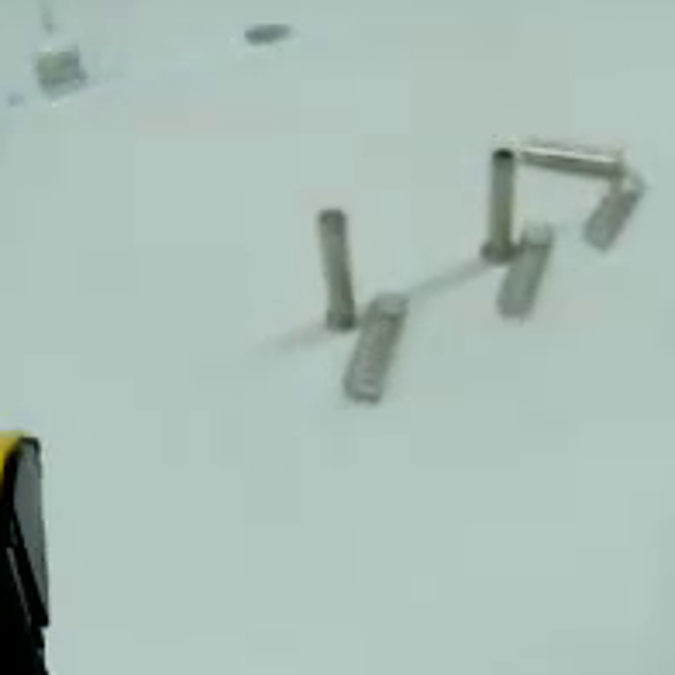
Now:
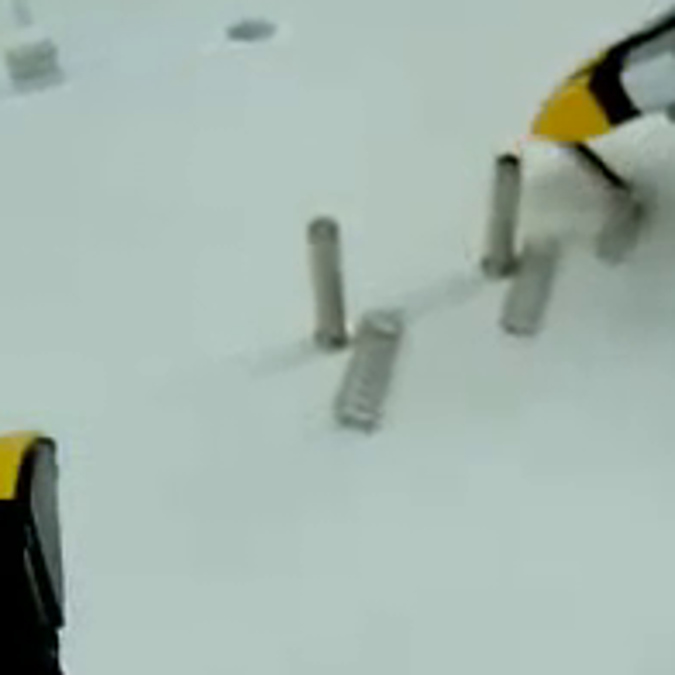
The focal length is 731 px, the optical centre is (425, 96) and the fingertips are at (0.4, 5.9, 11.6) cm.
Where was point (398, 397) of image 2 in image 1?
[403, 377]
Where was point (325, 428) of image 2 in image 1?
[333, 408]
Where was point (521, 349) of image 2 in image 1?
[519, 329]
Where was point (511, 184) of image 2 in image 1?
[506, 176]
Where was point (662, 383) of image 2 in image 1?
[650, 360]
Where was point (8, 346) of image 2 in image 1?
[37, 337]
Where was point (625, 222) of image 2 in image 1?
[615, 209]
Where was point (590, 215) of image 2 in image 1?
[582, 203]
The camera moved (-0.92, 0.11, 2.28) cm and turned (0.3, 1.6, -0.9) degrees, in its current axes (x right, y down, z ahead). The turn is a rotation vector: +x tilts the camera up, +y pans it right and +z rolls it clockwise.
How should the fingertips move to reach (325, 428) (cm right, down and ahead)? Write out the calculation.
In image 1: (333, 408)
Lens distortion: too large to triangulate
Depth: about 24.5 cm
Right of the camera: about -3.7 cm
Down from the camera: about 12.1 cm
From the fingertips = (right, down, depth) - fingertips = (-3.7, 12.1, 24.5) - (0.4, 5.9, 11.6) = (-4.1, 6.2, 12.9) cm
Would closing now pinch that exact spot? no
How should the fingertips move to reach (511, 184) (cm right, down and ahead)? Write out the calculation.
In image 1: (506, 176)
Lens distortion: small
With the camera's turn undone = (506, 176) rotated by (-0.3, -1.6, 0.9) degrees = (484, 181)
Parallax in x = 484 - 511 = -27 px
Pixels from centre = 484 - 425 = 59 px
Depth = (focal length * move right - pixels from centre * move ahead) / parallax = (731 * (-0.92) - 59 * 2.28) / (-27) = (-672.52 - 134.52) / (-27) = -807.04 / (-27) = 29.9 cm
Right of the camera = (x - centre x) * depth / focal length = (511 - 425) * 29.9 / 731 = 3.5 cm
Down from the camera = (y - centre y) * depth / focal length = (184 - 96) * 29.9 / 731 = 3.6 cm
From the fingertips = (right, down, depth) - fingertips = (3.5, 3.6, 29.9) - (0.4, 5.9, 11.6) = (3.1, -2.3, 18.3) cm
Would closing now pinch that exact spot? no
